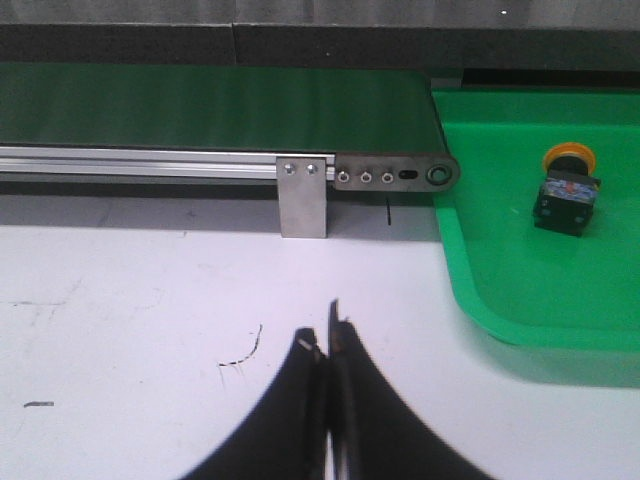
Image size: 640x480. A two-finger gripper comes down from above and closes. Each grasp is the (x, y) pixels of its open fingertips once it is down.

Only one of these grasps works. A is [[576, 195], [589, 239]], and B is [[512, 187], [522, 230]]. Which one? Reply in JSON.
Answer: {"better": "A", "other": "slips"}

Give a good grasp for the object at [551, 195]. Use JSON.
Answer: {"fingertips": [[519, 202], [604, 221]]}

